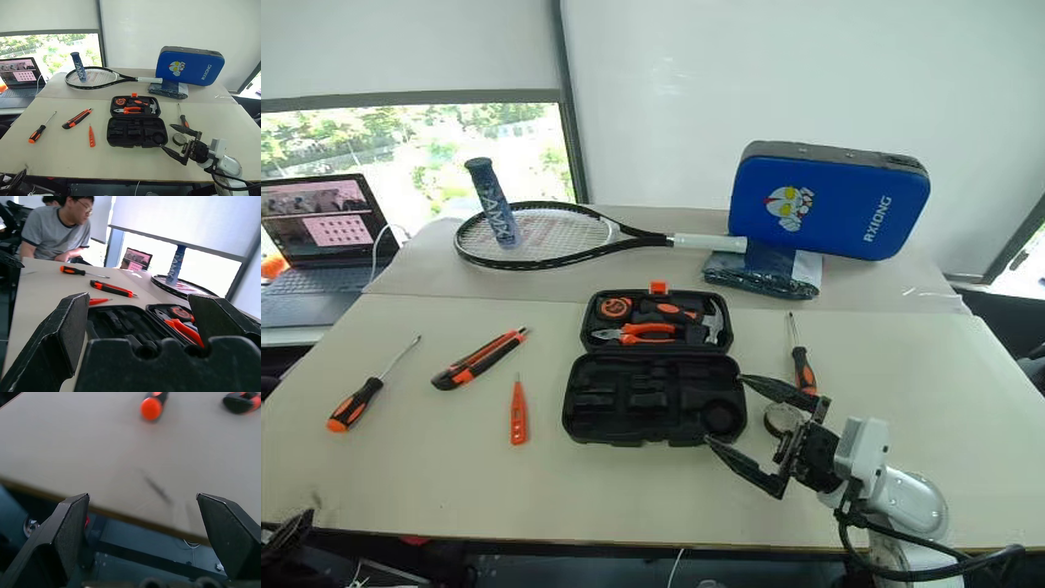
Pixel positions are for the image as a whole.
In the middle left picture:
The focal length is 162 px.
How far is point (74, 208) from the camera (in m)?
1.069
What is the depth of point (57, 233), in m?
1.118
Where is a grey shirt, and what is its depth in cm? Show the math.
Location: (57, 230)
Endpoints: (22, 232), (89, 234)
Span in pixels = √((89 − 22)² + (234 − 232)²) = 67 px
Physical span ≈ 50.2 cm
Depth = focal length × physical span ÷ span in pixels = 162 × 50.2 ÷ 67 = 121.4 cm
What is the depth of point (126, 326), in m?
0.292
